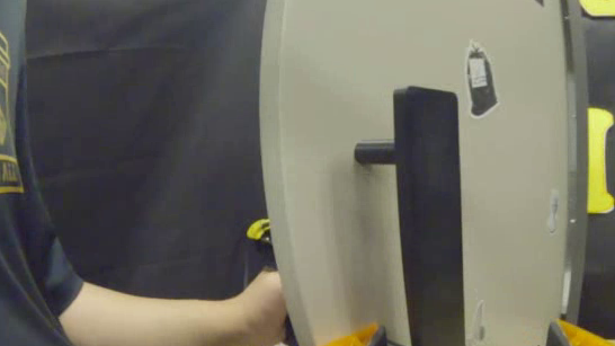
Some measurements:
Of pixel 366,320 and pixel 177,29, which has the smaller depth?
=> Pixel 366,320
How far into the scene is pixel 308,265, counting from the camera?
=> 125 millimetres
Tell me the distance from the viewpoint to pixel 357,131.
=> 139 millimetres
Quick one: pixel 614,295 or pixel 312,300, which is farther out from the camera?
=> Pixel 614,295
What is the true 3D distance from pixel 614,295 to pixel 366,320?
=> 949 millimetres
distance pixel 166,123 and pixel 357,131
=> 1021 millimetres
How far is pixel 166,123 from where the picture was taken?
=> 1037 millimetres
